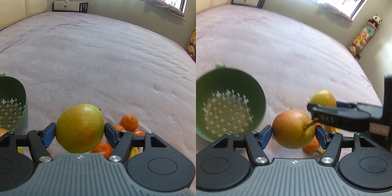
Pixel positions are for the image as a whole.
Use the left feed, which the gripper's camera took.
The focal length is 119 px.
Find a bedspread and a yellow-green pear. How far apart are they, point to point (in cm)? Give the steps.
Bedspread: at (98, 61), depth ≈ 48.6 cm
Yellow-green pear: at (80, 128), depth ≈ 11.6 cm
Offset in the image plane ≈ 19.6 cm
Depth offset = 48.6 − 11.6 = 37.0 cm
Straight-line distance = √(offset in the image plane² + depth offset²) = √(19.6² + 37.0²) = 41.9 cm
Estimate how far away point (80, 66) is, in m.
0.458
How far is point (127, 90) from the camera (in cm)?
38.3
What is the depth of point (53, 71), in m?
0.427
